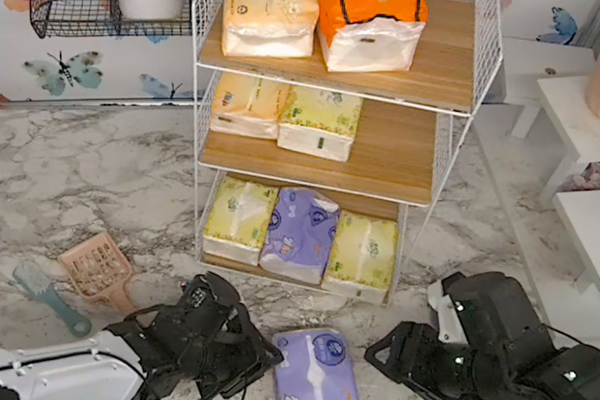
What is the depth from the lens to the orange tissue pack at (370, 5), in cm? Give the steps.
Opposite edges: (313, 5), (428, 5)
Actual span ≈ 11.6 cm
Span in the image = 428 − 313 = 115 px
Focal length ≈ 650 px
Distance = focal length × actual span / span in the image = 650 × 11.6 / 115 = 65.6 cm
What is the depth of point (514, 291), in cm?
60.8
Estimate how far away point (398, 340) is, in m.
0.723
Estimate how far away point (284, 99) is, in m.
0.833
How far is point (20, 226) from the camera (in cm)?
107.2
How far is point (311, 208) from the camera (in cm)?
102.0
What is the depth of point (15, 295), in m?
0.986
